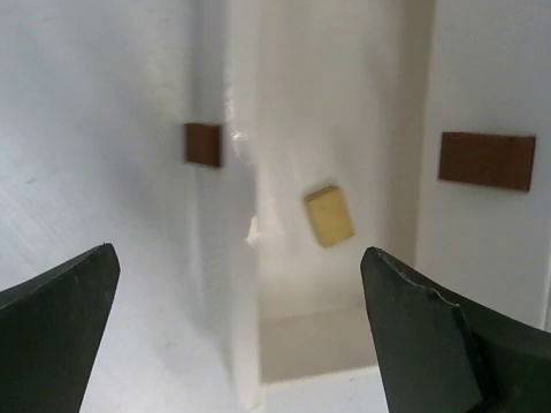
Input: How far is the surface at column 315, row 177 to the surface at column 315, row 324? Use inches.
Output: 4.0
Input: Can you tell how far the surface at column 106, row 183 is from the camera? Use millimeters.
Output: 253
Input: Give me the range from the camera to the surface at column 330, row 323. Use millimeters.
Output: 311
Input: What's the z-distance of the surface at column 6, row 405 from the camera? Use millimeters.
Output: 83
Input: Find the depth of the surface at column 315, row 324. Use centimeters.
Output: 30.9
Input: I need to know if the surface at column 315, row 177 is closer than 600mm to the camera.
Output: Yes
